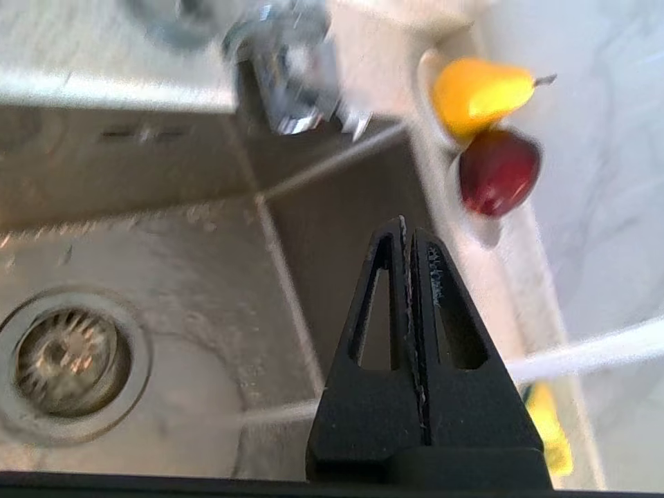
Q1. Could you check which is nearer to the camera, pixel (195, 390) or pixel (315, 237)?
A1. pixel (195, 390)

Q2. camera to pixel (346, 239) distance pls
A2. 495 millimetres

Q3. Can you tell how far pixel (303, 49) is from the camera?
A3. 216 millimetres

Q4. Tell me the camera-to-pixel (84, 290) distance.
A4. 360 millimetres

